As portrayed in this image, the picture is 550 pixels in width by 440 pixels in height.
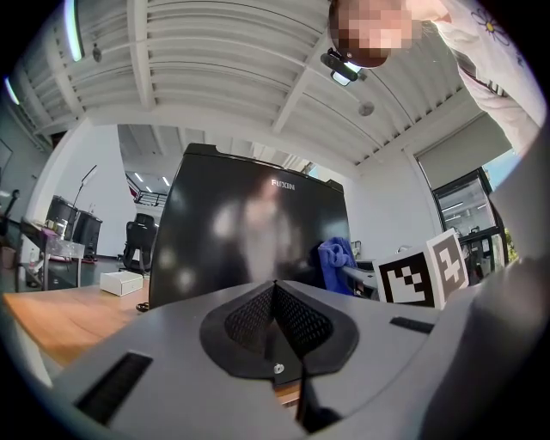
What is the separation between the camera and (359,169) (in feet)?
7.790

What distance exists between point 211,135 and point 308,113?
3.470 meters

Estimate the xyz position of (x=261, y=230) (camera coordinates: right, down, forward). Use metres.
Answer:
(-0.021, 0.024, 0.221)

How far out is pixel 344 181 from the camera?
2.769 m

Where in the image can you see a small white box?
(119, 281)

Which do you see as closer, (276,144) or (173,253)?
(173,253)

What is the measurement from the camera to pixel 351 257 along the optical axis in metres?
0.224

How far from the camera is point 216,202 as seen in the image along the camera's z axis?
0.207 metres

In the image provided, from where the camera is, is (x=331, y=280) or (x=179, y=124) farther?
(x=179, y=124)

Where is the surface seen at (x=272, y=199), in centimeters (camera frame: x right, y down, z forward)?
(-0.2, -3.3, 24.5)

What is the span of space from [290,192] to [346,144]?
249.1cm

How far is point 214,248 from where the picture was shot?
0.186 metres

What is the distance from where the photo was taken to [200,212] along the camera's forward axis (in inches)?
7.64

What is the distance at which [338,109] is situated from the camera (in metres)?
1.405

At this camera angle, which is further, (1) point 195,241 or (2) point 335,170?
(2) point 335,170

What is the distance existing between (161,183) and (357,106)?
269.56 inches

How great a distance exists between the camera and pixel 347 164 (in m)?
2.316

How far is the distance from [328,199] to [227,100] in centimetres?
200.3
